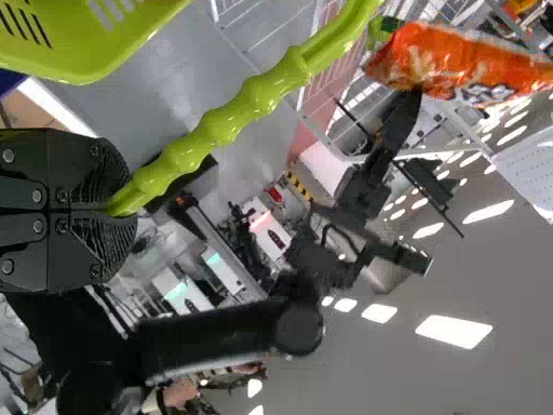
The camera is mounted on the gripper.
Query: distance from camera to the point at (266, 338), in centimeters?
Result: ~52.2cm
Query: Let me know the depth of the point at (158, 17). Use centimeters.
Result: ~35.5cm
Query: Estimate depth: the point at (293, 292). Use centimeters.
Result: ~55.2cm
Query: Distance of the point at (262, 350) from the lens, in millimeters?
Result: ~528mm
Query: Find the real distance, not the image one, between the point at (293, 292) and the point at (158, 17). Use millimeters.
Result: ~355mm
